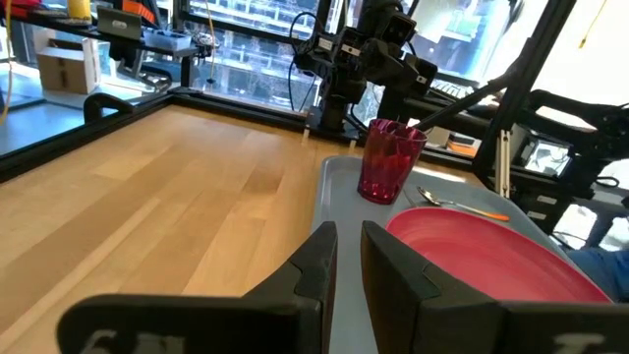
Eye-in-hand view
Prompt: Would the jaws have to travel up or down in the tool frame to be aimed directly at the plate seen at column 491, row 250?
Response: Down.

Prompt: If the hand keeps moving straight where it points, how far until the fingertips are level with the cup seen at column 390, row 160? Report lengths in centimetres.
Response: 35 cm.

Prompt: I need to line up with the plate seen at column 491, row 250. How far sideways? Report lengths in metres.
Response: 0.23 m to the right.

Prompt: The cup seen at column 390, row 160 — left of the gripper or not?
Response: No.

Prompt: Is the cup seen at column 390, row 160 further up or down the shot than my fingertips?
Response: Up.

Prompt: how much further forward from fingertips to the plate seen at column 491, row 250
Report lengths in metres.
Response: 0.27 m.

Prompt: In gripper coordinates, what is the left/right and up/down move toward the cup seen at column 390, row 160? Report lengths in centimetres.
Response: 9 cm to the right, 8 cm down.

